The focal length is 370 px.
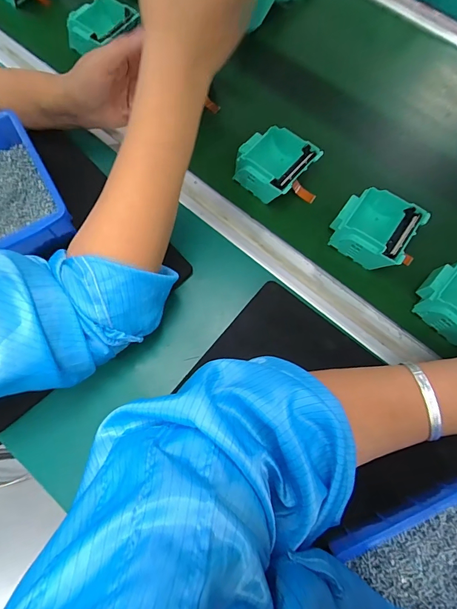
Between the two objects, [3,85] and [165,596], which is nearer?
[165,596]

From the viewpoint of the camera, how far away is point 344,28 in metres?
0.51

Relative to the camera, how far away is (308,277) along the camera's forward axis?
39.7 cm

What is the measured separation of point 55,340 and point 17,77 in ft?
0.97

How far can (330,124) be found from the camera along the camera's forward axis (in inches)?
19.39

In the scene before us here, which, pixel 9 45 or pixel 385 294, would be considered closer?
pixel 385 294

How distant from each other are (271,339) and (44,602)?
0.26m

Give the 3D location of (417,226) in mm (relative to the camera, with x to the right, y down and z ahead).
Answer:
(199, -82, 387)

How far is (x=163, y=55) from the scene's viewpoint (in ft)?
0.84

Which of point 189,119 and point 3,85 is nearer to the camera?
point 189,119

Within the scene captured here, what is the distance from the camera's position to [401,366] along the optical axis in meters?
0.30

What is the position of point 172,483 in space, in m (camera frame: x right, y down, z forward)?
(-0.031, 0.098, 0.201)

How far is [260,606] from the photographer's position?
182 mm

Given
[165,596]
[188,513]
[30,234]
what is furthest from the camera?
[30,234]

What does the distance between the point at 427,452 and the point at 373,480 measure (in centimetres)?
5.8

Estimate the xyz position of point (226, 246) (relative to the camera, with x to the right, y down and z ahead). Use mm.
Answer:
(-2, -64, 408)

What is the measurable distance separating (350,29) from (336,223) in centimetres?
31.8

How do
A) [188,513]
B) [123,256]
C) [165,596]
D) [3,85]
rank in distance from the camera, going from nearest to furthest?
[165,596], [188,513], [123,256], [3,85]

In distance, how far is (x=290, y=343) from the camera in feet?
1.20

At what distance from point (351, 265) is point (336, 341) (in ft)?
0.31

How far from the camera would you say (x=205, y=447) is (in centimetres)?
23.8

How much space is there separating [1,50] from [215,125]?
0.30 m

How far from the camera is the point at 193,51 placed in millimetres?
254
